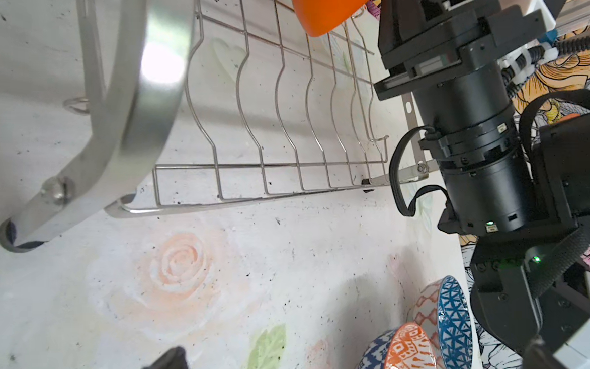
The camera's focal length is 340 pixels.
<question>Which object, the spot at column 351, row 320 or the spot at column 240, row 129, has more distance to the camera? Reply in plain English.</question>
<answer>the spot at column 351, row 320</answer>
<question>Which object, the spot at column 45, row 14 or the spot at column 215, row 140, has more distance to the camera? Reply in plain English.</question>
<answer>the spot at column 215, row 140</answer>
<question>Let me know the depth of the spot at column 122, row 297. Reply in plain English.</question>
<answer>205 mm.</answer>
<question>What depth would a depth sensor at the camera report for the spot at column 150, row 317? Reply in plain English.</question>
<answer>212 mm, roughly.</answer>
